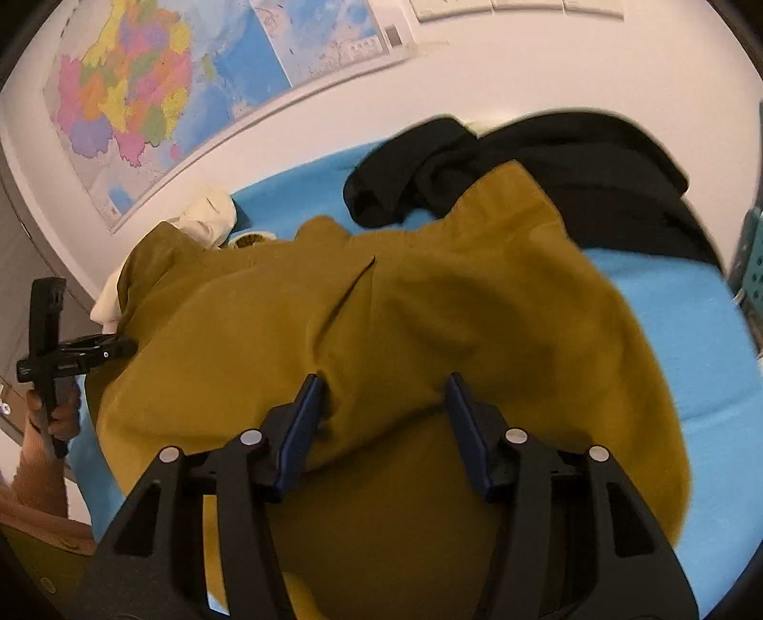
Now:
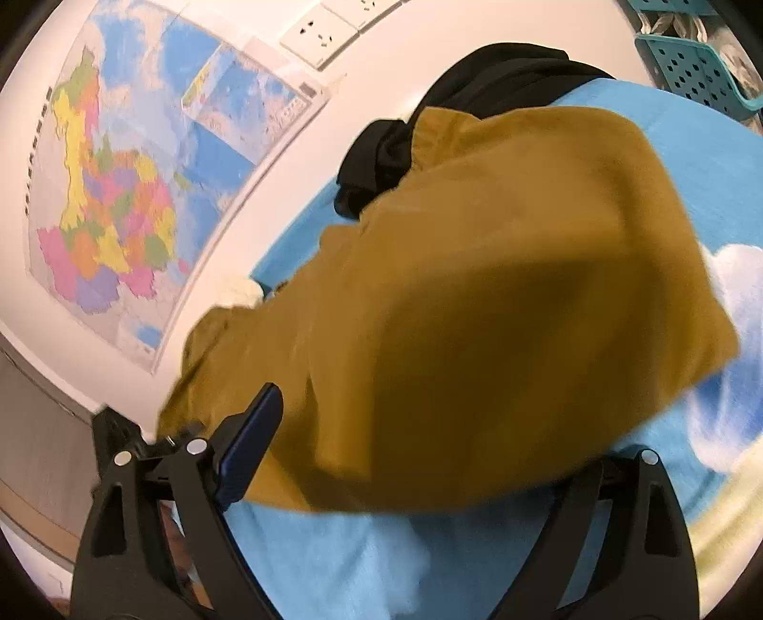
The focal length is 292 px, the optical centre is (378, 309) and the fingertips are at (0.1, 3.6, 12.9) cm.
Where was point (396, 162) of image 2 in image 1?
[433, 198]
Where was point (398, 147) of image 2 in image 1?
[449, 175]
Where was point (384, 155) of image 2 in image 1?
[426, 176]
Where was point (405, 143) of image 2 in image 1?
[460, 176]
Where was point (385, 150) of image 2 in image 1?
[432, 169]
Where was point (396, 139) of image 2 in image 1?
[453, 159]
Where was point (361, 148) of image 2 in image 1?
[410, 147]
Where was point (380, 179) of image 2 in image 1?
[404, 197]
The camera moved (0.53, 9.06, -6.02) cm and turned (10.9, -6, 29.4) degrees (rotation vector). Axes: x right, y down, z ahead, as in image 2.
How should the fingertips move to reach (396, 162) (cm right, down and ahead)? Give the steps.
Match in image 1: (433, 198)
Lens distortion: too large to triangulate
Depth by eye ≈ 27.6 cm
Right of the camera ≈ 1.8 cm
Down from the camera ≈ -15.3 cm
Offset = (right, down, depth) - fingertips = (1.8, -15.3, 27.6) - (0.1, 3.6, 12.9) = (1.7, -18.9, 14.7) cm
Would closing now pinch that exact spot? no
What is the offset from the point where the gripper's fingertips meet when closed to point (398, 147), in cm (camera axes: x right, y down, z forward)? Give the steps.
Match in image 1: (449, 175)
Lens distortion: too large to triangulate
Depth by eye ≈ 27.6 cm
Right of the camera ≈ 2.1 cm
Down from the camera ≈ -17.3 cm
Offset = (right, down, depth) - fingertips = (2.1, -17.3, 27.6) - (0.1, 3.6, 12.9) = (2.0, -20.9, 14.7) cm
Would closing now pinch that exact spot? no
